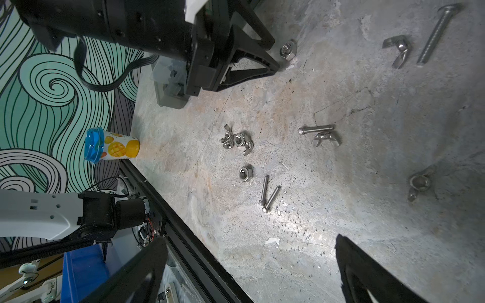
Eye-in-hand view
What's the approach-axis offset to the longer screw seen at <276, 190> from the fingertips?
Close to 10.5 centimeters.

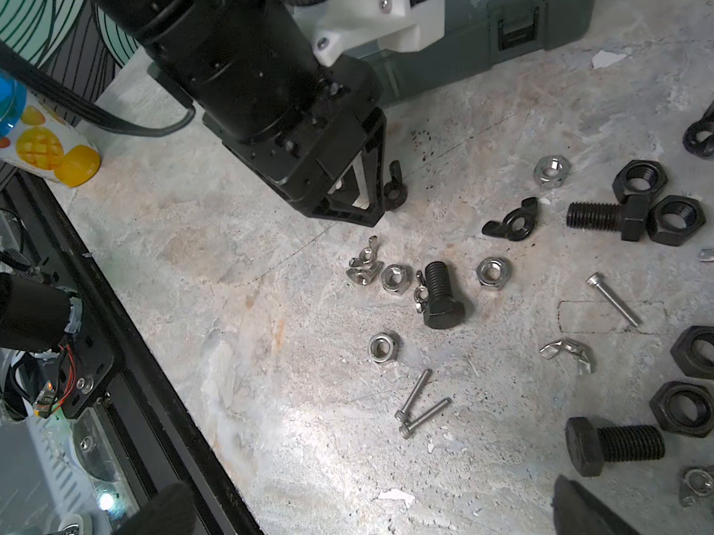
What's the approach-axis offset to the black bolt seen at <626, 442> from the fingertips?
Close to 7.2 centimeters.

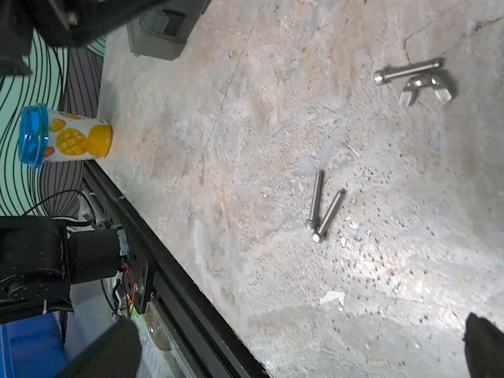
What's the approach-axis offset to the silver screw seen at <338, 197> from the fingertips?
Close to 10.9 centimeters.

